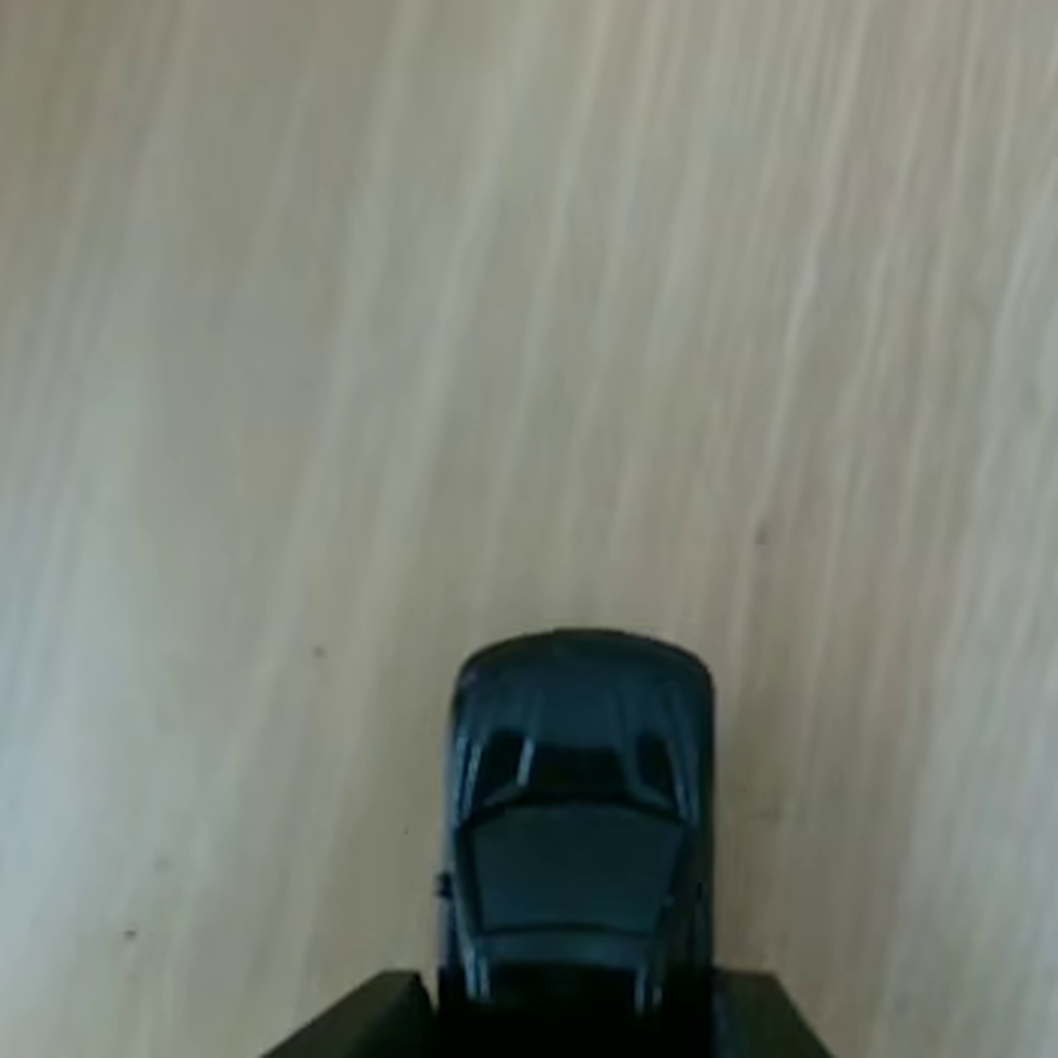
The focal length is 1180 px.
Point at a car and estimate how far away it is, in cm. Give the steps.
Location: (572, 977)
Edges: (439, 979), (708, 979)
Span in the image = 708 − 439 = 269 px
Real span ≈ 2.5 cm
Depth = focal length × real span / span in the image = 1180 × 2.5 / 269 = 11.0 cm
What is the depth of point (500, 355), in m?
0.139
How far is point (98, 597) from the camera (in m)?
0.139
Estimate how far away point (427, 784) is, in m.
0.137
